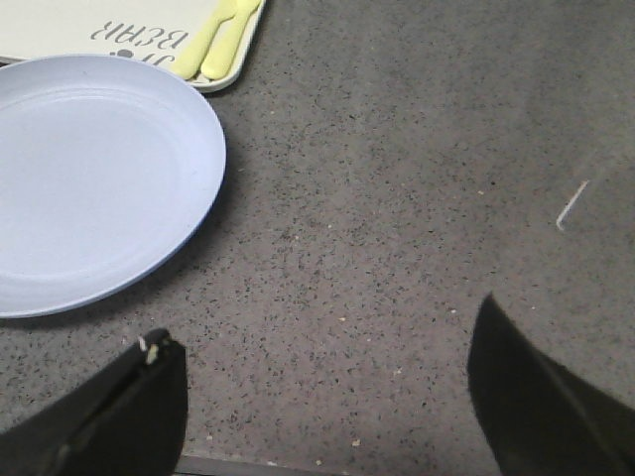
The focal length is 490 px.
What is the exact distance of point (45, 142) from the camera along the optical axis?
0.372m

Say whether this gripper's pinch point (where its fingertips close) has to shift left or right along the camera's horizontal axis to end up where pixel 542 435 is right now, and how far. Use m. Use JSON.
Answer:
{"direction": "right", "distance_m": 0.035}

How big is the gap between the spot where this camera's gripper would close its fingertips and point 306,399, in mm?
176

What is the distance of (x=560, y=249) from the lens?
0.348 metres

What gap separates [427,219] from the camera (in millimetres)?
356

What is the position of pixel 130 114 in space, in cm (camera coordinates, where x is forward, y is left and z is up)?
(38.9, 14.6, 8.9)

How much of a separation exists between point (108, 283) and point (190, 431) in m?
0.101

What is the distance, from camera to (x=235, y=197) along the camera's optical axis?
35.9 cm

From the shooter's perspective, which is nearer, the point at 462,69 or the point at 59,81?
the point at 59,81

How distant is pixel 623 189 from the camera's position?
384mm

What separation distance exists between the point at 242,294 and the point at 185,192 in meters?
0.087

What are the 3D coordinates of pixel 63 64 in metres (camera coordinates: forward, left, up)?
(0.389, 0.198, 0.128)

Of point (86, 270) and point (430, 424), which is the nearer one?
point (430, 424)

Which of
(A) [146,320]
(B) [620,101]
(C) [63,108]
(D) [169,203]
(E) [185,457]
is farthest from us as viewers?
(B) [620,101]

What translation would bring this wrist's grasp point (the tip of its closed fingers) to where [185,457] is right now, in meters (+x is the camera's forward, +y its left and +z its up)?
(0.142, 0.071, -0.090)

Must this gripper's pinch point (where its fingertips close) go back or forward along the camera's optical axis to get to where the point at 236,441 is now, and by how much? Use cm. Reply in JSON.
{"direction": "forward", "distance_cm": 14.8}

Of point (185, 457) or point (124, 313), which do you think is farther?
point (124, 313)

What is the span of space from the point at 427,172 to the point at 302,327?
16.3 cm

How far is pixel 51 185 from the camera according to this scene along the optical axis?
352 millimetres

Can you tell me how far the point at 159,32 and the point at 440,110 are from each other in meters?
0.267

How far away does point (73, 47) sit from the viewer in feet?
1.438

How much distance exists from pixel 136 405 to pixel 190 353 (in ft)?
0.687

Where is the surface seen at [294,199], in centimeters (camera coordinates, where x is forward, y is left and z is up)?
(36.0, 1.5, 2.0)

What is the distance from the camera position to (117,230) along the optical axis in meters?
0.332

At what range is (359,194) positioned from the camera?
366mm

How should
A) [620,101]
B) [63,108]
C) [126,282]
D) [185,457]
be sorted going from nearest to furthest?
[185,457]
[126,282]
[63,108]
[620,101]

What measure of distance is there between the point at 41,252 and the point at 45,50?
8.47 inches
